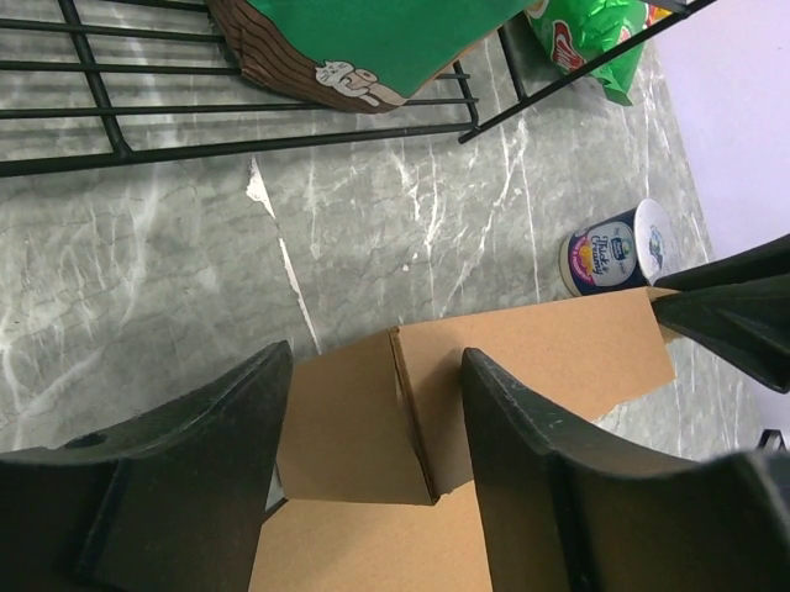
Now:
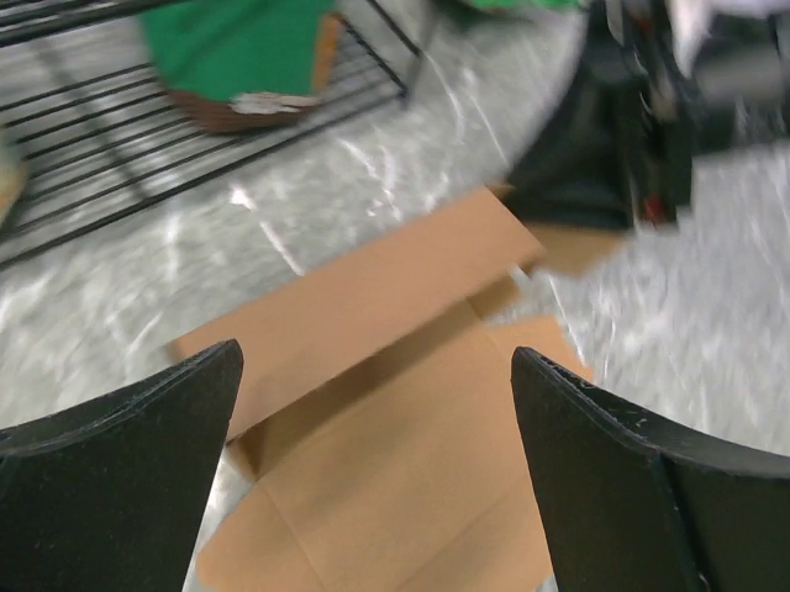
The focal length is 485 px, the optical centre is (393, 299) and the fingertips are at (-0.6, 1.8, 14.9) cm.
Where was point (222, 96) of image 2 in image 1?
[317, 56]
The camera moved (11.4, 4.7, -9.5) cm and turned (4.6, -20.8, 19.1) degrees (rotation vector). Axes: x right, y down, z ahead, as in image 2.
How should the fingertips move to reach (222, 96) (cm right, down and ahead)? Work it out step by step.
In image 1: (317, 56)
Lens distortion: small
Corrected for the turn = (317, 56) rotated by (-4.6, 20.8, -19.1) degrees = (425, 114)
Shift in x = 425 − 222 = 203 px
Pixels from centre = 425 − 393 = 32 px
Depth = (focal length × move right − pixels from centre × move ahead) ÷ shift = (485 × 11.4 − 32 × (-9.5)) ÷ 203 = (5529 − (-304)) ÷ 203 = 5833 ÷ 203 = 28.7 cm
Right of the camera = (x − centre x) × depth ÷ focal length = (222 − 393) × 28.7 ÷ 485 = -10.1 cm
Down from the camera = (y − centre y) × depth ÷ focal length = (96 − 299) × 28.7 ÷ 485 = -12.0 cm
From the fingertips = (right, down, depth) − fingertips = (-10.1, -12.0, 28.7) − (-0.6, 1.8, 14.9) = (-9.5, -13.8, 13.8) cm
Between the fingers? no
